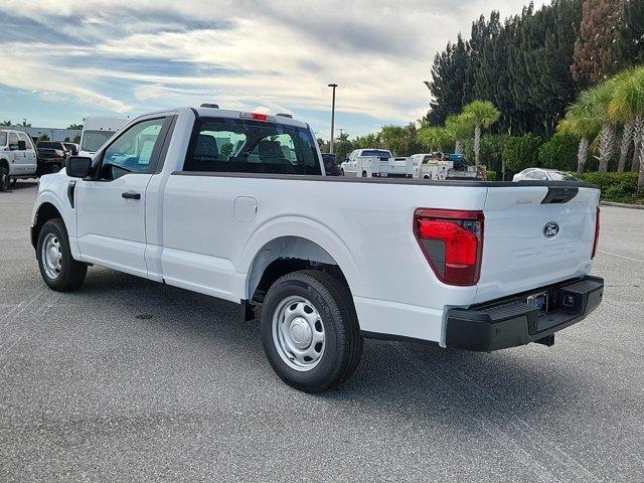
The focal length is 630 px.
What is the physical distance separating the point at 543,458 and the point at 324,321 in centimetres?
143

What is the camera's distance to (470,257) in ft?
10.8

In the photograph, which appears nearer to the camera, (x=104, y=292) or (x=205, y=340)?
(x=205, y=340)

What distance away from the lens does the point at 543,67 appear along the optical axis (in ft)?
141

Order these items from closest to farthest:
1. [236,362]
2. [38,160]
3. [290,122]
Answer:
[236,362] → [290,122] → [38,160]

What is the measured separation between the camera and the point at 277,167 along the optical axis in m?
5.73

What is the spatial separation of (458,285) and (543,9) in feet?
160

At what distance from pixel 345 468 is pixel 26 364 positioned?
2.59 metres

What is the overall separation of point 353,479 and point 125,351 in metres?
2.44

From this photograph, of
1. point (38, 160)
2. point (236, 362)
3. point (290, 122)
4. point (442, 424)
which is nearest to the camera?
point (442, 424)

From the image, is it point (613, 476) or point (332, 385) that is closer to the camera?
point (613, 476)

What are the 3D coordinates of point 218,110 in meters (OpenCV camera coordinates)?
(-0.89, -1.13, 5.38)

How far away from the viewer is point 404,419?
148 inches

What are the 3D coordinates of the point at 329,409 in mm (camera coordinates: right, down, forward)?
(47, 1032, 3859)

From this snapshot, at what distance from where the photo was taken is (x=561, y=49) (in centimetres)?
4225

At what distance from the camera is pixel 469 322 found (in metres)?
3.28

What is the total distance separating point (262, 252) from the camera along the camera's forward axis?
4.29 meters

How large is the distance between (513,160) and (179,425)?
42559 mm

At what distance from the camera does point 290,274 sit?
412 centimetres

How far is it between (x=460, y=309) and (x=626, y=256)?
8563mm

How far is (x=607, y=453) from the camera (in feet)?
11.1

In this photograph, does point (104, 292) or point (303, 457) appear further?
point (104, 292)

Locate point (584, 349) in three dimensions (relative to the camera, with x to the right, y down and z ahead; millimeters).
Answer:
(2197, 907, 5250)
